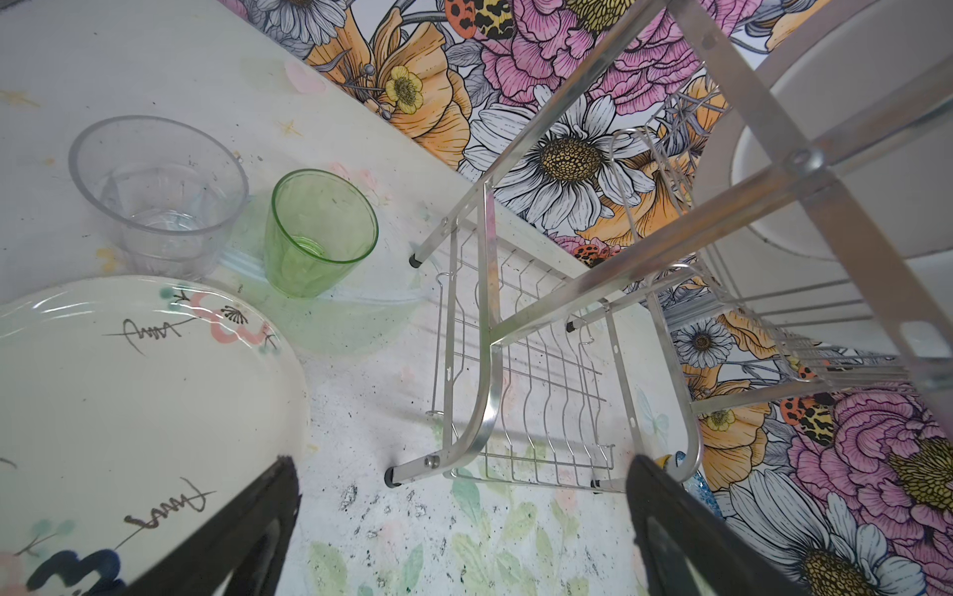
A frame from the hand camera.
from the fingertips, is the dish rack near (583, 299) under 3 in away
Return a boolean.
Answer: false
Along the approach direction, how far is the cream painted plate near (154, 398) past the fingertips? A rough figure will do. Answer in a sentence.
Answer: The along-axis distance from the fingertips to the cream painted plate near (154, 398) works out to 4 in.
How far is the cream painted plate near (154, 398) laterally from where the fingertips are? A rough figure will do. Answer in a sentence.
Answer: To be in line with the cream painted plate near (154, 398), the fingertips should slide 8 in left.
